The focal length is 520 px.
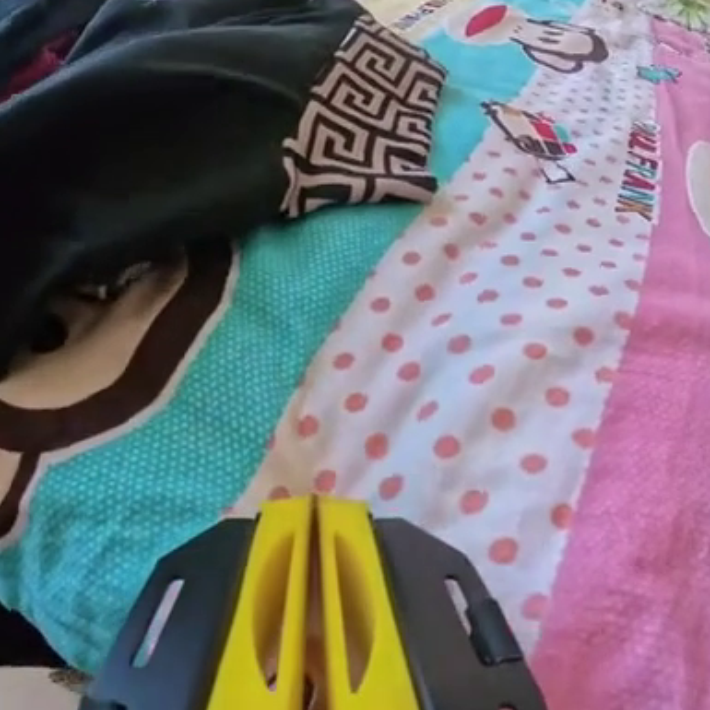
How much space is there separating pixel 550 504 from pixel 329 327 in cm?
10.5

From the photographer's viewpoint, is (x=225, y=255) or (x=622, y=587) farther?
(x=225, y=255)

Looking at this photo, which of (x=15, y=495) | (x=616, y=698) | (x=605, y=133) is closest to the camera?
(x=616, y=698)

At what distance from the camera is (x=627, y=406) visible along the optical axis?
0.563 feet

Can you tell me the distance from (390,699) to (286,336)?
0.477 ft

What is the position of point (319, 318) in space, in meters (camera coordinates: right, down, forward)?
(-0.013, -0.015, 0.205)

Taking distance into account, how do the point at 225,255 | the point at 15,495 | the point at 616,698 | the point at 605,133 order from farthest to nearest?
the point at 605,133 > the point at 225,255 > the point at 15,495 > the point at 616,698

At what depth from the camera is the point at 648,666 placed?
0.359 feet

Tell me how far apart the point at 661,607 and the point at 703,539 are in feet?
0.098

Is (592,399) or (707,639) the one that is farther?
(592,399)

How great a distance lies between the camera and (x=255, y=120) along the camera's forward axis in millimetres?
250

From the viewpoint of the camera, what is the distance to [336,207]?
263 mm

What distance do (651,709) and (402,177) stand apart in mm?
255

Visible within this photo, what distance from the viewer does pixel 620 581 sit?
0.126m

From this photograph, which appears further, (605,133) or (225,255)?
(605,133)

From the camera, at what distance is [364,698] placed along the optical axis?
0.208 ft

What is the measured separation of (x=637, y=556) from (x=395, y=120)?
275mm

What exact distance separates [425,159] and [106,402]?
22.9 cm

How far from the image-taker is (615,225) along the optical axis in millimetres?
270

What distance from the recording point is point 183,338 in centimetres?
18.5

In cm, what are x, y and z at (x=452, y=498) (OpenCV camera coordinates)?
(2.8, 4.0, 14.3)

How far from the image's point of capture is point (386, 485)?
15.0 centimetres

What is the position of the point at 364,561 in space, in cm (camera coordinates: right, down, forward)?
(0.2, 3.8, 9.2)
